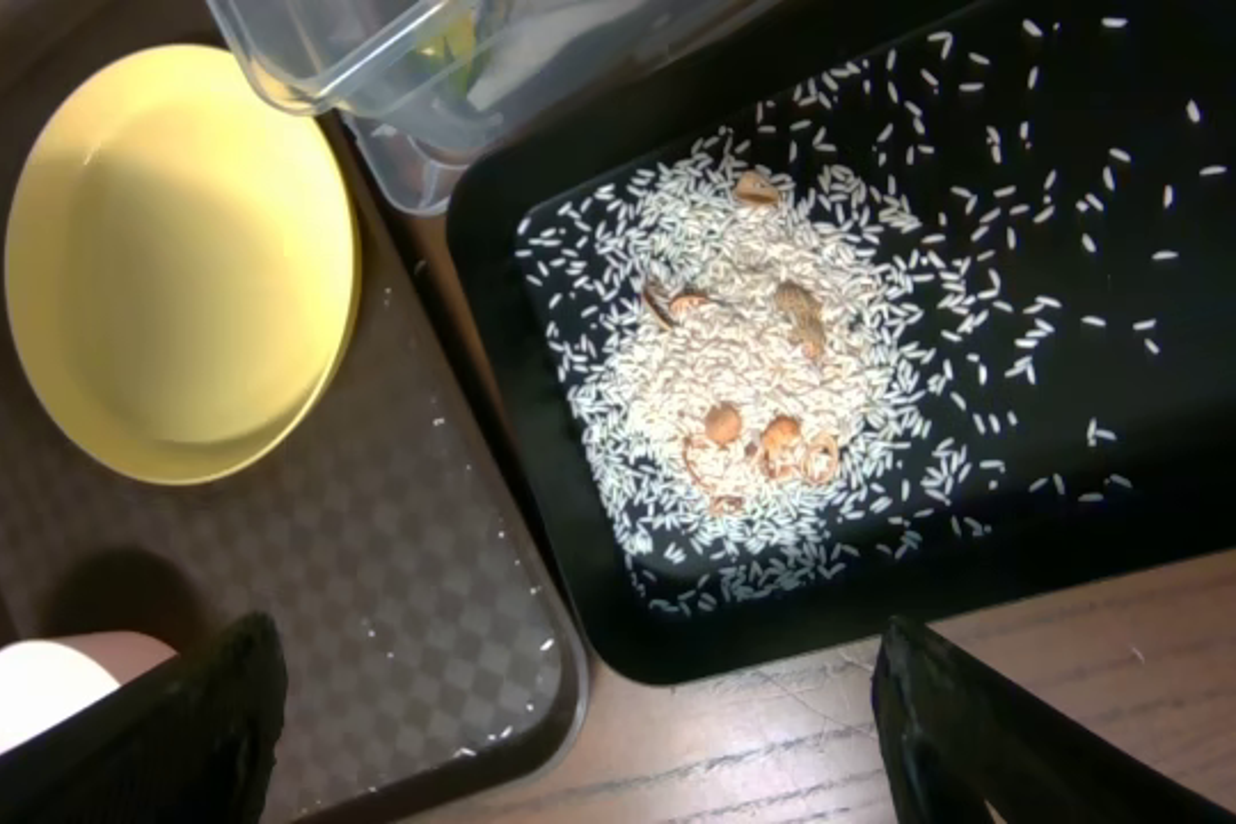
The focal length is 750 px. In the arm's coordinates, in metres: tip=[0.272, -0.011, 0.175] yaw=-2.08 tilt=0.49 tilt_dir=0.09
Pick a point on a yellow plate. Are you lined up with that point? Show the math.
Yellow plate: pixel (181, 236)
Spot straight below the gripper: (718, 494)
Error right in the picture ≈ -0.239 m
Error up in the picture ≈ 0.106 m
Picture right, in the arm's axes = (cos(yaw), sin(yaw)) = (cos(-2.08), sin(-2.08)) = (-0.487, -0.873)
Picture up, in the arm's axes = (-sin(yaw), cos(yaw)) = (0.873, -0.487)
Move = error right * picture right + error up * picture up = -0.239 * (-0.487, -0.873) + 0.106 * (0.873, -0.487) = (0.209, 0.157) m
New position = tip + move = (0.272, -0.011) + (0.209, 0.157) = (0.481, 0.146) m
Distance to move = sqrt(0.209^2 + 0.157^2) = 0.261 m
Lined up (within 0.02 m)? 0.261 >= 0.02, so no
